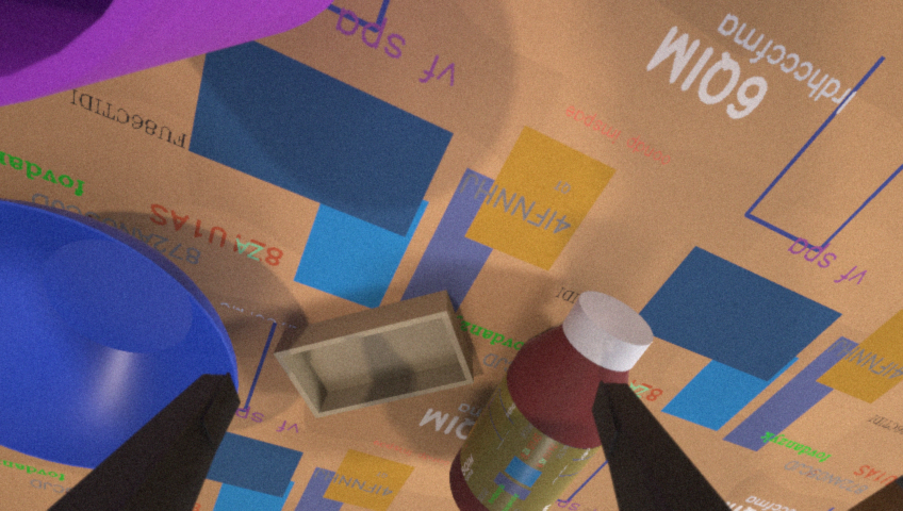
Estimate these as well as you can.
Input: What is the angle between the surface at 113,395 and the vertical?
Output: 46 deg
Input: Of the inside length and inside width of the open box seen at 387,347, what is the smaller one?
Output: 3.6 centimeters
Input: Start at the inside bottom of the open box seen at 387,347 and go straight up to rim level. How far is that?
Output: 1.2 centimeters
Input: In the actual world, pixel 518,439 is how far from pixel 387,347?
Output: 6.8 centimeters
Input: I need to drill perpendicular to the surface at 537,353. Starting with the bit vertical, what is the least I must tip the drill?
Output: 89 deg
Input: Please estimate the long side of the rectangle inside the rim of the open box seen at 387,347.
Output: 7.0 centimeters
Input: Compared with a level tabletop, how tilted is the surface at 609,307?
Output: 90 deg
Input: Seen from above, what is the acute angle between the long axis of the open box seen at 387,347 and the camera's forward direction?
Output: 74 deg
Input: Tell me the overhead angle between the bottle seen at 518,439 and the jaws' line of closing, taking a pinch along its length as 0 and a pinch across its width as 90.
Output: 70 deg
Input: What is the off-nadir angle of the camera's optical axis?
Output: 30 deg
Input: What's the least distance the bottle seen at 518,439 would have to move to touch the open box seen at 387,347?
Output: 1.0 centimeters
